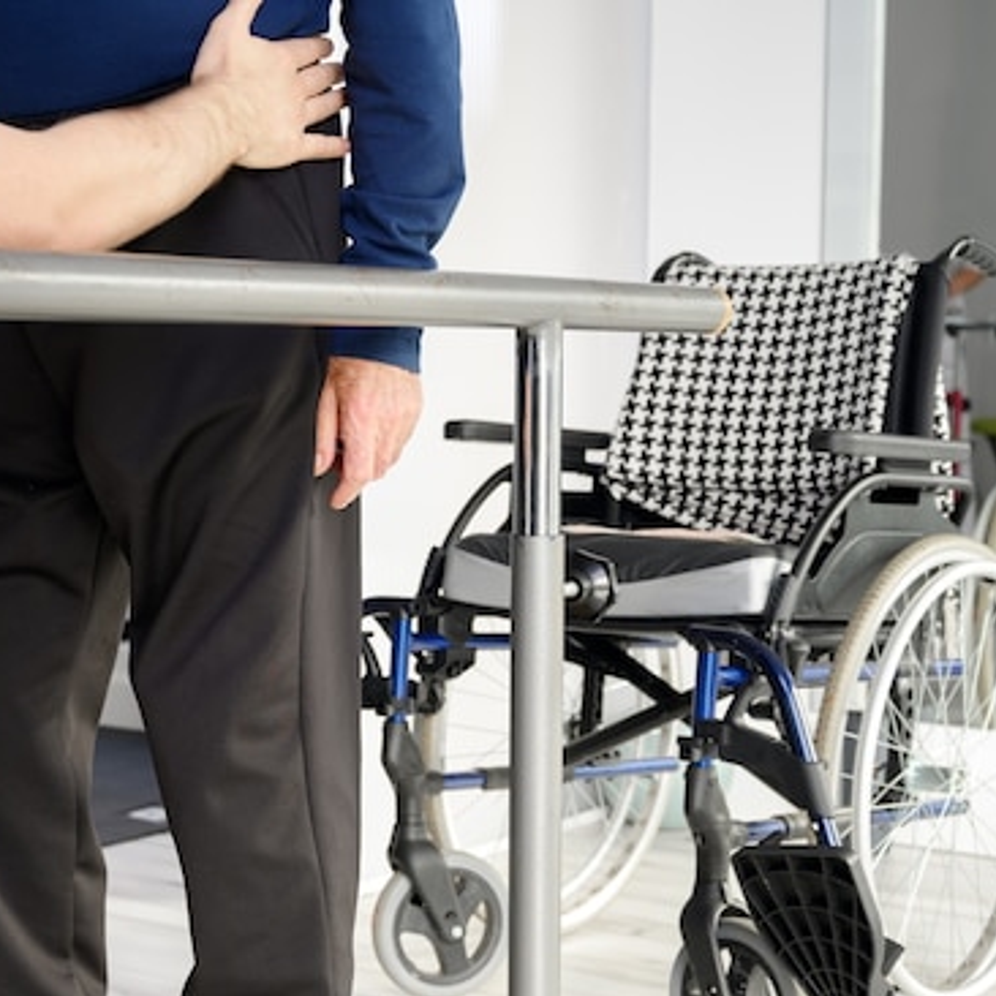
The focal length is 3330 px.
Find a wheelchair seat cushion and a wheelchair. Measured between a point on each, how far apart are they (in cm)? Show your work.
Wheelchair seat cushion: pixel (635, 572), depth: about 395.6 cm
Wheelchair: pixel (747, 673), depth: about 390.4 cm
Gap in the image plane: about 17.2 cm
Depth gap = 395.6 - 390.4 = 5.2 cm
Distance = sqrt(gap in the image plane^2 + depth gap^2) = sqrt(17.2^2 + 5.2^2) = 18.0 cm
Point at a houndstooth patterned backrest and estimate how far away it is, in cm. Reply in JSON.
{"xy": [763, 395], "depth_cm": 440.2}
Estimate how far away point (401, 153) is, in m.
3.035
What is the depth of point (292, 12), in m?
3.010
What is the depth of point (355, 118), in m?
3.056
